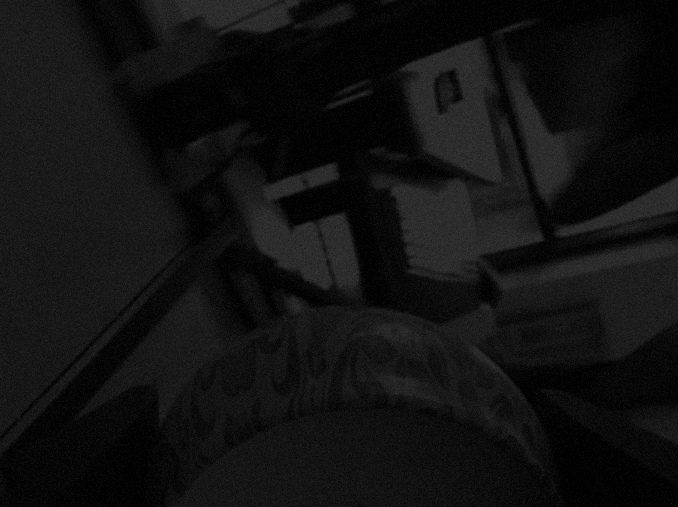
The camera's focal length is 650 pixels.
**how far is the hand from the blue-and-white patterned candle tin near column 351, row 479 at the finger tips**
1.6 cm

